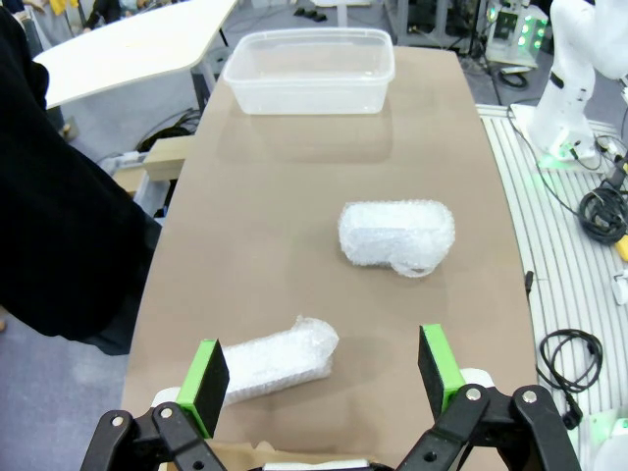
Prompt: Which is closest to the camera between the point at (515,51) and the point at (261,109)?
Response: point at (261,109)

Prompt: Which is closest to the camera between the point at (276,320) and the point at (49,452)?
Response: point at (276,320)

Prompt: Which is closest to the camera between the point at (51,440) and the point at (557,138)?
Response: point at (557,138)

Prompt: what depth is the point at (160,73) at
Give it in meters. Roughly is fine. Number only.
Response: 0.86

